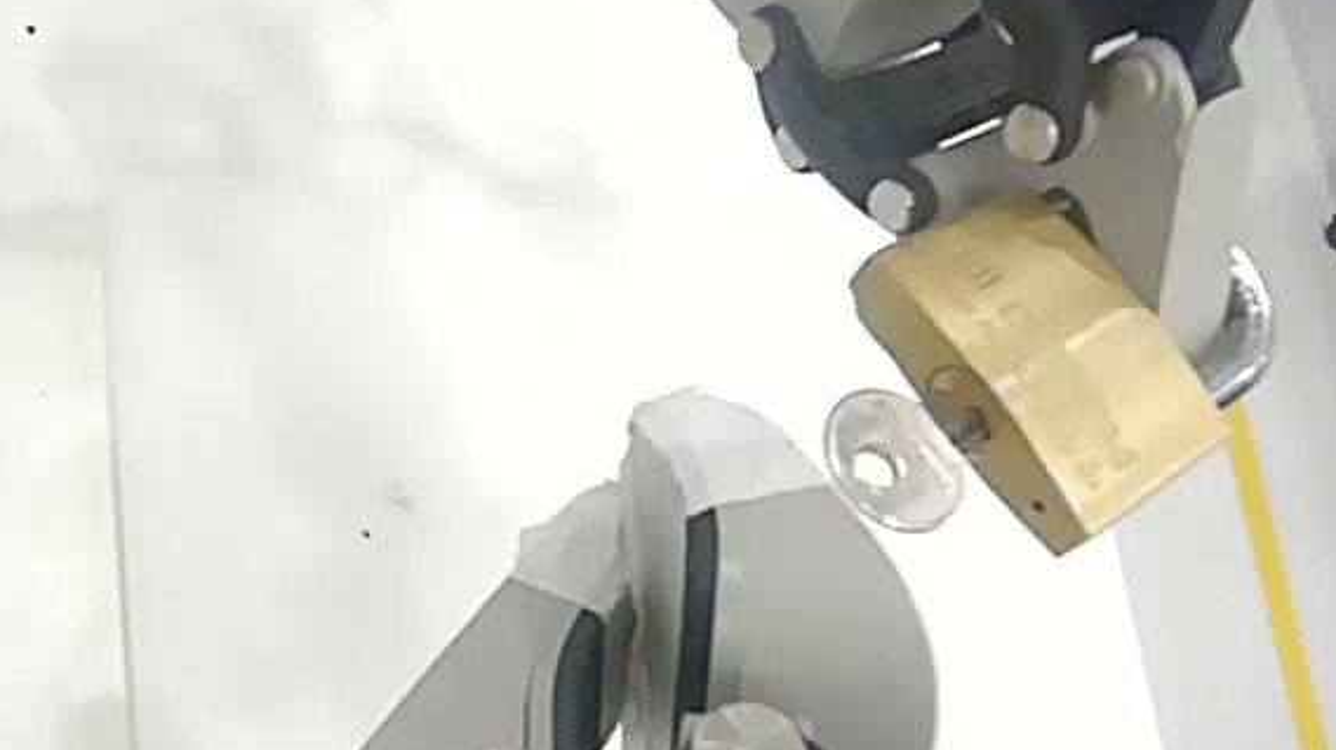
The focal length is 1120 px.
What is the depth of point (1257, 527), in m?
1.946
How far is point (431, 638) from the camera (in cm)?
30.9
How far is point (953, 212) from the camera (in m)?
0.170
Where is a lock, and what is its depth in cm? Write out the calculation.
Pixel: (1038, 372)
Edge pixels: (936, 224), (1146, 499)
Span in pixels = sqrt((1146 - 936)^2 + (499 - 224)^2) = 346 px
Real span: about 4.7 cm
Depth = focal length * real span / span in pixels = 1120 * 4.7 / 346 = 15.2 cm
